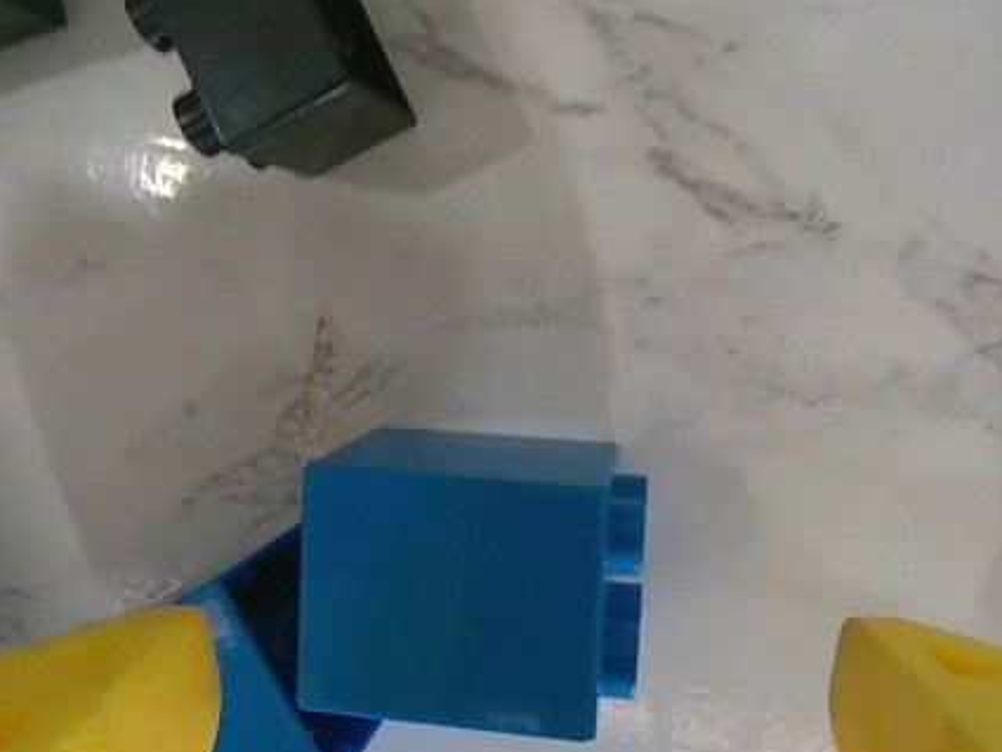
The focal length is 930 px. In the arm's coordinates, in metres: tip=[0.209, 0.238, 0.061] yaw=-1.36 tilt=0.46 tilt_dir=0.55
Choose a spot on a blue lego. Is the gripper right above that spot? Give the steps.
Blue lego: pixel (470, 562)
Going straight down, the gripper lands at: (551, 607)
Error right in the picture ~ -0.010 m
Error up in the picture ~ 0.005 m
Picture right, in the arm's axes = (cos(yaw), sin(yaw)) = (cos(-1.36), sin(-1.36)) = (0.209, -0.978)
Picture up, in the arm's axes = (-sin(yaw), cos(yaw)) = (0.978, 0.209)
Move = error right * picture right + error up * picture up = -0.010 * (0.209, -0.978) + 0.005 * (0.978, 0.209) = (0.003, 0.011) m
Target = tip + move = (0.209, 0.238) + (0.003, 0.011) = (0.212, 0.249) m
Distance to move = sqrt(0.003**2 + 0.011**2) = 0.011 m
Lined up (within 0.02 m)? 0.011 < 0.02, so yes
